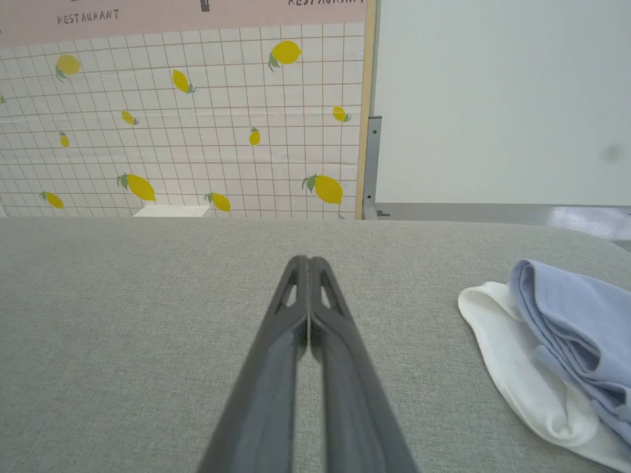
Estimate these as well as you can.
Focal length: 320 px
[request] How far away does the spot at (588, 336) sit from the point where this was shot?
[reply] Approximately 20.8 cm
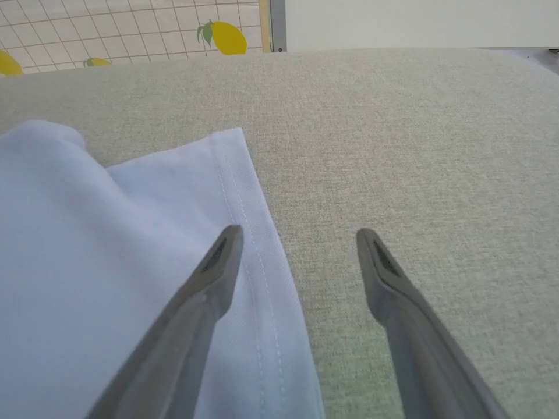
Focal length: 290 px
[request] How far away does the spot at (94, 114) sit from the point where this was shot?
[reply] Approximately 20.6 cm
